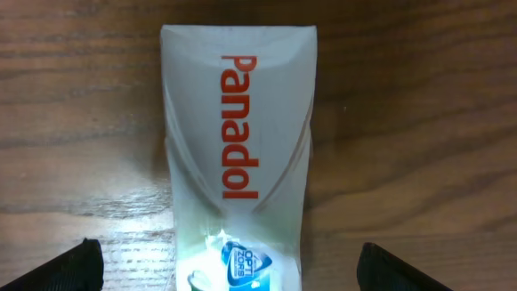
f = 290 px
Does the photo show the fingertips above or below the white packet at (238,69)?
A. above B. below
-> B.
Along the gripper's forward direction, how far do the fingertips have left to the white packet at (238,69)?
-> 17 millimeters.
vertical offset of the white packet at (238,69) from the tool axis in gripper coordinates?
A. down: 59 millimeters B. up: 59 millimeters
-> B.
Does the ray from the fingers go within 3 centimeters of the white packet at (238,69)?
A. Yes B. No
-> B.
